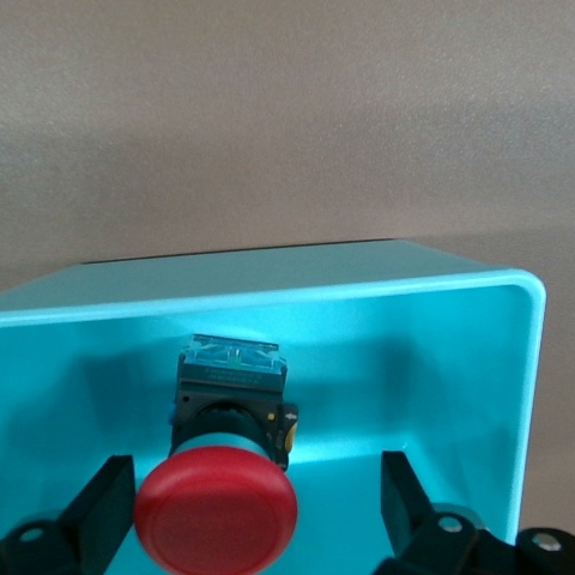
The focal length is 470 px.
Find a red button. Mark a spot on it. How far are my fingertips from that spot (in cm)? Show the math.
Where the fingertips would meet: pixel (259, 468), depth ≈ 16.4 cm
Red button: pixel (215, 514), depth ≈ 10.4 cm
Ahead = object depth − fingertip depth = 10.4 − 16.4 = -6.0 cm
Right of the fingertips ≈ -0.6 cm
Down from the fingertips ≈ -1.2 cm
Straight-line distance = √(ahead² + right² + down²) = √((-6.0)² + (-0.6)² + (-1.2)²) = 6.1 cm
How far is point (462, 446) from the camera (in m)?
0.145
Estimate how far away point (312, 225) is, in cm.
16.8
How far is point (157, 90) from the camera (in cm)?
15.0
